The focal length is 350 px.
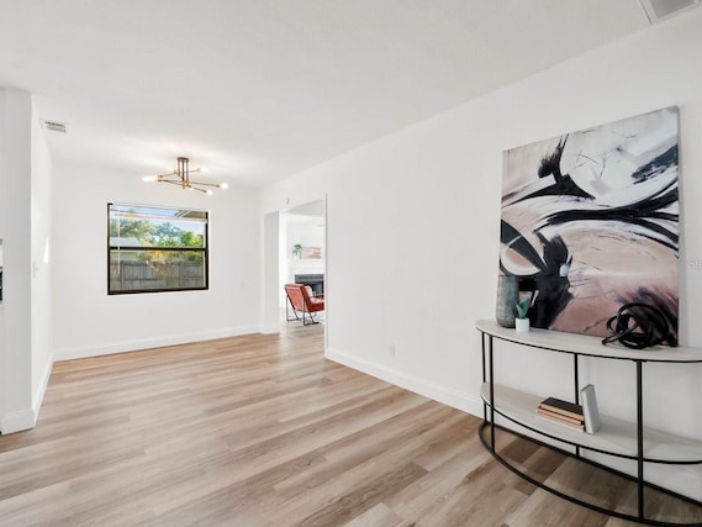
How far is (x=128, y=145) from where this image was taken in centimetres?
383

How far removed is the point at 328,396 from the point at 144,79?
2.94 m

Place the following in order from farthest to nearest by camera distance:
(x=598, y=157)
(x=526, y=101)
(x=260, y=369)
(x=260, y=369), (x=526, y=101), (x=598, y=157)

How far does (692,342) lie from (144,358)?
532cm

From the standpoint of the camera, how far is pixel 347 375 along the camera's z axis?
386cm

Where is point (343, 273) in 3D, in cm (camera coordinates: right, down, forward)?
(-9, 12, 425)

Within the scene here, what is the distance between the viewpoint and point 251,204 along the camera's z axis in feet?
19.9

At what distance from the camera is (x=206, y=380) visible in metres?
3.74

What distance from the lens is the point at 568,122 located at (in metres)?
2.32

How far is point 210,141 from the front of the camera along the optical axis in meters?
3.77

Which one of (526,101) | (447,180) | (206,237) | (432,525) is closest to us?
(432,525)

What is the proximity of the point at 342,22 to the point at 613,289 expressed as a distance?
85.8 inches

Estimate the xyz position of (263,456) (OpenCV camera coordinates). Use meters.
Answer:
(-0.57, 1.25, 2.29)

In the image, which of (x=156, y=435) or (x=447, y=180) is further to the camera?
(x=447, y=180)

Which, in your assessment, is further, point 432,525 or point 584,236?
point 584,236

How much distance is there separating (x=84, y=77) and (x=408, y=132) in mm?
2608

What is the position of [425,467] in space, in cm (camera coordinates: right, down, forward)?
(45, 124, 216)

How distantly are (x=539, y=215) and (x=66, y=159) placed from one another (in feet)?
17.3

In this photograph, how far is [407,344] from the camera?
343cm

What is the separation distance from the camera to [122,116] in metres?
3.13

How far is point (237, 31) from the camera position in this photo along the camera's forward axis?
201 cm

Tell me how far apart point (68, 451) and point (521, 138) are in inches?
150
